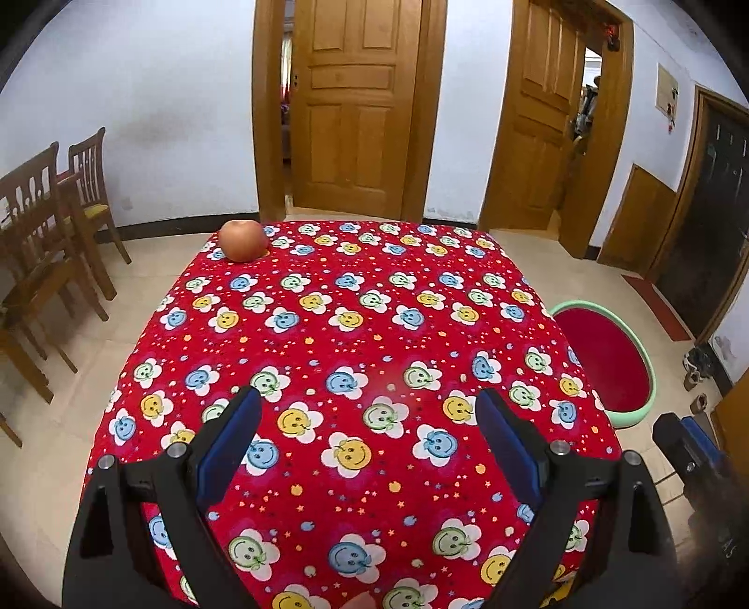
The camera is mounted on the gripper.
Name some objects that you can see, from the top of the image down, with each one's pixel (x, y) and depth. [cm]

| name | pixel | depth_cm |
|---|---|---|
| brown round ball | [240, 241] | 38.6 |
| red floral tablecloth | [369, 348] | 29.6 |

